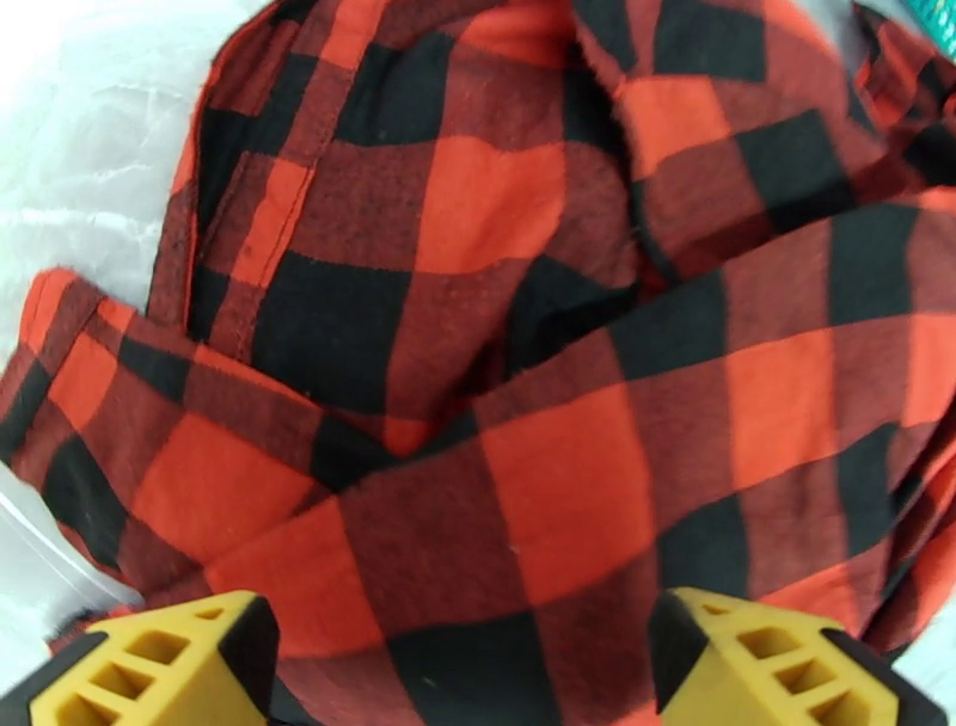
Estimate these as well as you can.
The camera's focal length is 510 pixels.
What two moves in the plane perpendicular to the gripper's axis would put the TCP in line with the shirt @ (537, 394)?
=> 0.6 in right / 0.8 in up
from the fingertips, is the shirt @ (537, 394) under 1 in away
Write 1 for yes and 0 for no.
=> 0
